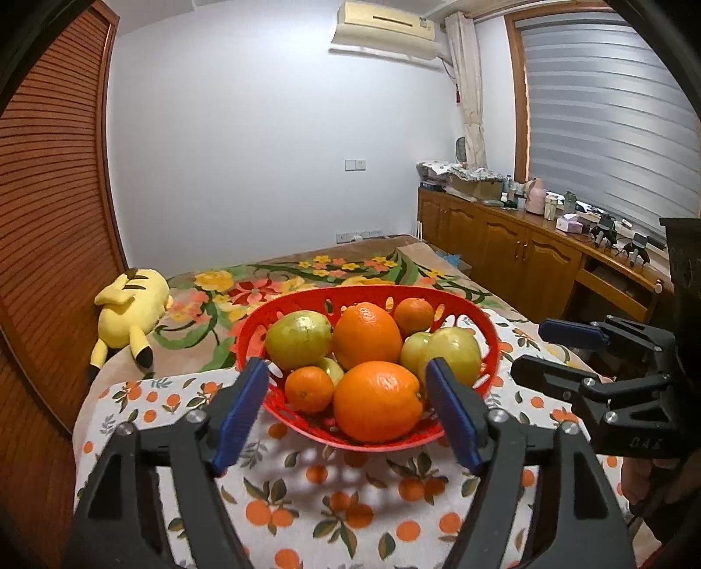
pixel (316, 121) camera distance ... 6 feet
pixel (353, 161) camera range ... 6 feet
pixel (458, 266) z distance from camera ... 6 feet
